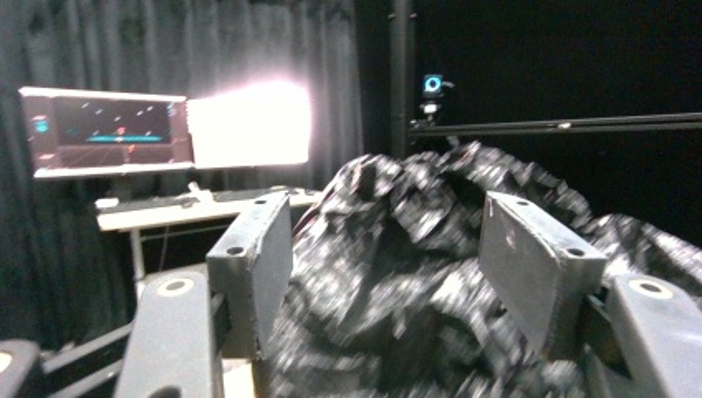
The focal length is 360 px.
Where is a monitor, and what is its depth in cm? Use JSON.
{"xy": [101, 133], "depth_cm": 153.1}
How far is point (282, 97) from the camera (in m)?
2.009
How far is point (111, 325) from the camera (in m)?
1.743
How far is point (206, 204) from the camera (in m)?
1.609
